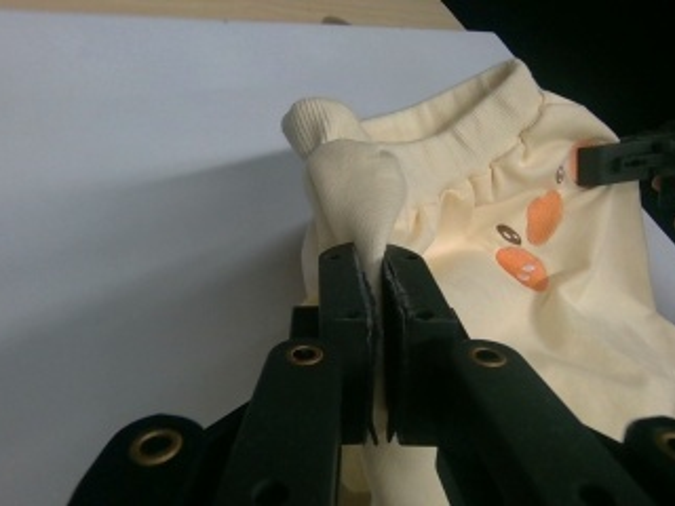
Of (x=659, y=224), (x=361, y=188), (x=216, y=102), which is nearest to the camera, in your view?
(x=361, y=188)

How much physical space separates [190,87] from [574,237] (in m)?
0.233

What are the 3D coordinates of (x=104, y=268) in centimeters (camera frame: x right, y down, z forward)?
(-9.1, 0.6, 17.7)

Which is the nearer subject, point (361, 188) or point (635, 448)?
point (635, 448)

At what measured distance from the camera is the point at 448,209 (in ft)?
0.759

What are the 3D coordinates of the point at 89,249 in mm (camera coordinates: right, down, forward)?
(-98, -1, 178)

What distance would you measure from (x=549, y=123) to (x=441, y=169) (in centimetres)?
7.6

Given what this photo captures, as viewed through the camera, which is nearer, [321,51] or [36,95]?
[36,95]

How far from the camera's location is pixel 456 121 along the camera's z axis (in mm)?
239

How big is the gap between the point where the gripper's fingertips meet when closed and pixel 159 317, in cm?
10.3

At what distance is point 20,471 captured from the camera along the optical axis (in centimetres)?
13.4

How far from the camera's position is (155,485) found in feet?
0.164

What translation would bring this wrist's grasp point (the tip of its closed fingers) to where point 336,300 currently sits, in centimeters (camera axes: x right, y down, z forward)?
(-0.7, 0.1, -2.7)

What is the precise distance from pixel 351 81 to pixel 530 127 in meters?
0.143

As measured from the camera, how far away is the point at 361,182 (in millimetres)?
133

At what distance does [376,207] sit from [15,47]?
0.642 feet

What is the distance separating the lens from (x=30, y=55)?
0.207m

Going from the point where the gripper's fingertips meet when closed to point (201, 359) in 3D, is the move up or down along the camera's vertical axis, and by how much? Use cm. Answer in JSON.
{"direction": "down", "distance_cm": 3.4}

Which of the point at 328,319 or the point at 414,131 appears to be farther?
the point at 414,131

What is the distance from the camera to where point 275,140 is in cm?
26.5

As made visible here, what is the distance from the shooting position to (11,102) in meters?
0.191

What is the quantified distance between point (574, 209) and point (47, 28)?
0.979 feet

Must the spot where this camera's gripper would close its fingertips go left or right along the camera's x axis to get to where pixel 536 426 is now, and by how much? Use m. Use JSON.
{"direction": "right", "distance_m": 0.018}

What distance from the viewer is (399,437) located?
3.30 inches

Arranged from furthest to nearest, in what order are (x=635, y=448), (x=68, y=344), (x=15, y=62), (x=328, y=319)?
(x=15, y=62) → (x=68, y=344) → (x=328, y=319) → (x=635, y=448)

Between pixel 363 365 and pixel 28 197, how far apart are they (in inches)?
6.38

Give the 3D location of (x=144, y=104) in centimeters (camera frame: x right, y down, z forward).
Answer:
(-9.8, -7.5, 22.8)
